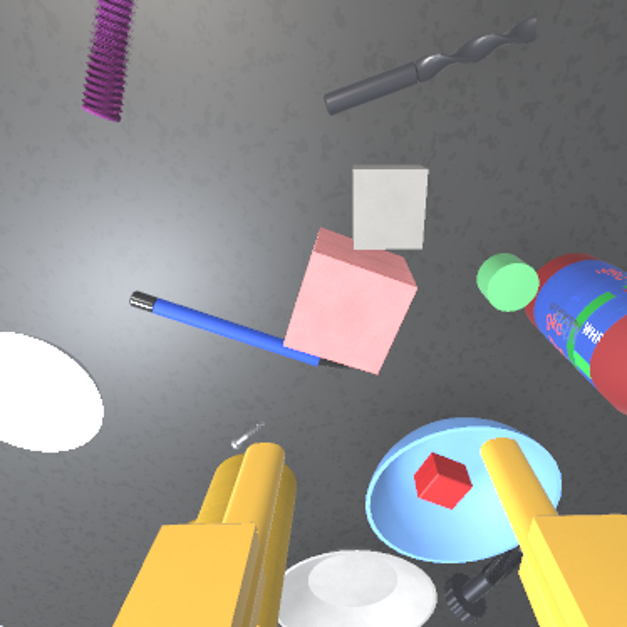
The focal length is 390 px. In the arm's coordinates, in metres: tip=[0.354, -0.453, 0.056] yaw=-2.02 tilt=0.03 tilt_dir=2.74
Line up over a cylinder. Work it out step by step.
Cylinder: at (507, 282)
Where the gripper would land: (371, 350)
Gap right in the picture ≈ 0.078 m
Gap up in the picture ≈ 0.023 m
Picture right, in the arm's axes = (cos(yaw), sin(yaw)) = (cos(-2.02), sin(-2.02)) = (-0.434, -0.901)
Picture up, in the arm's axes = (-sin(yaw), cos(yaw)) = (0.901, -0.434)
Move = gap right * picture right + gap up * picture up = 0.078 * (-0.434, -0.901) + 0.023 * (0.901, -0.434) = (-0.013, -0.080) m
New position = tip + move = (0.354, -0.453) + (-0.013, -0.080) = (0.341, -0.533) m
Length of the move = sqrt((-0.013)^2 + (-0.080)^2) = 0.081 m
Already lined up (within 0.02 m)? 0.081 >= 0.02, so no
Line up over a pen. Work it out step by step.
Pen: at (225, 327)
Where the gripper would land: (371, 350)
Gap right in the picture ≈ -0.088 m
Gap up in the picture ≈ -0.007 m (as if seen from straight overhead; perspective puts the point's pixel above the landing spot)
Picture right, in the arm's axes = (cos(yaw), sin(yaw)) = (cos(-2.02), sin(-2.02)) = (-0.434, -0.901)
Picture up, in the arm's axes = (-sin(yaw), cos(yaw)) = (0.901, -0.434)
Move = gap right * picture right + gap up * picture up = -0.088 * (-0.434, -0.901) + (-0.007) * (0.901, -0.434) = (0.032, 0.082) m
New position = tip + move = (0.354, -0.453) + (0.032, 0.082) = (0.386, -0.371) m
Length of the move = sqrt(0.032^2 + 0.082^2) = 0.088 m
Already lined up (within 0.02 m)? 0.088 >= 0.02, so no
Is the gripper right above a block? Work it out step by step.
Block: at (389, 207)
Where the gripper would land: (371, 350)
Gap right in the picture ≈ 0.010 m
Gap up in the picture ≈ 0.066 m
Picture right, in the arm's axes = (cos(yaw), sin(yaw)) = (cos(-2.02), sin(-2.02)) = (-0.434, -0.901)
Picture up, in the arm's axes = (-sin(yaw), cos(yaw)) = (0.901, -0.434)
Move = gap right * picture right + gap up * picture up = 0.010 * (-0.434, -0.901) + 0.066 * (0.901, -0.434) = (0.055, -0.038) m
New position = tip + move = (0.354, -0.453) + (0.055, -0.038) = (0.409, -0.491) m
Length of the move = sqrt(0.055^2 + (-0.038)^2) = 0.067 m
Lined up (within 0.02 m)? 0.067 >= 0.02, so no
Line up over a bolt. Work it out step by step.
Bolt: at (245, 436)
Where the gripper would land: (371, 350)
Gap right in the picture ≈ -0.089 m
Gap up in the picture ≈ -0.097 m
Picture right, in the arm's axes = (cos(yaw), sin(yaw)) = (cos(-2.02), sin(-2.02)) = (-0.434, -0.901)
Picture up, in the arm's axes = (-sin(yaw), cos(yaw)) = (0.901, -0.434)
Move = gap right * picture right + gap up * picture up = -0.089 * (-0.434, -0.901) + (-0.097) * (0.901, -0.434) = (-0.049, 0.122) m
New position = tip + move = (0.354, -0.453) + (-0.049, 0.122) = (0.305, -0.331) m
Length of the move = sqrt((-0.049)^2 + 0.122^2) = 0.131 m
Already lined up (within 0.02 m)? 0.131 >= 0.02, so no
